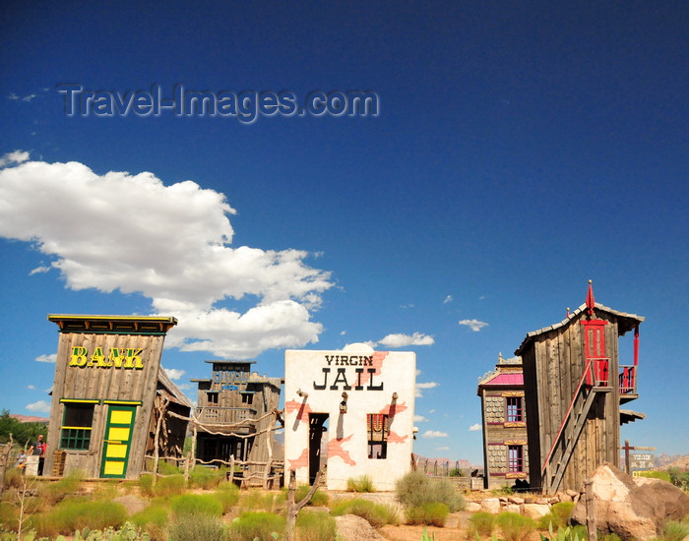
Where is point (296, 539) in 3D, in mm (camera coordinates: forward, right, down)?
(11469, -980, 5527)

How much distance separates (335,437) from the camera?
19.0 metres

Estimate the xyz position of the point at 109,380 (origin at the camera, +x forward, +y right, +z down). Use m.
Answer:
(22.28, -9.36, 4.38)

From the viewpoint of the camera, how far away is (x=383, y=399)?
1908 cm

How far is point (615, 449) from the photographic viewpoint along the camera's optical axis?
60.0 feet

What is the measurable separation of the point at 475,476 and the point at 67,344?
26.2 m

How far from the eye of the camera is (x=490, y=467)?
3175 centimetres

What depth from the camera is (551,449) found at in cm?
1859

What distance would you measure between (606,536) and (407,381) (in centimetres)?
810

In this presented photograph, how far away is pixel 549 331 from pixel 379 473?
7691mm

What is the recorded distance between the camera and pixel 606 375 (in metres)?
18.7

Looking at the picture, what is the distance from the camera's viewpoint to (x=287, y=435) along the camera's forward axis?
19250 millimetres

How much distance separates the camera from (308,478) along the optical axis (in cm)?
1928

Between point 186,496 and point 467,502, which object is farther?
point 467,502

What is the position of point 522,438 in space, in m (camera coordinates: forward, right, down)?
(31.88, 10.14, 9.58)

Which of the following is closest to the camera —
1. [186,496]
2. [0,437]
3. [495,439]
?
[186,496]

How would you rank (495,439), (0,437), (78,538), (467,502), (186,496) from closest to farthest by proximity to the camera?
(78,538) → (186,496) → (467,502) → (495,439) → (0,437)

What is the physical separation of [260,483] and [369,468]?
5.05 meters

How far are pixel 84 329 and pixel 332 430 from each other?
11.4m

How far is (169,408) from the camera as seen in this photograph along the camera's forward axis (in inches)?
1164

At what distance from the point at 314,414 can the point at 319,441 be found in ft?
10.8

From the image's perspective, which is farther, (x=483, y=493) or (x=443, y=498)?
(x=483, y=493)

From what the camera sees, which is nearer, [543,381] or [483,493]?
[543,381]
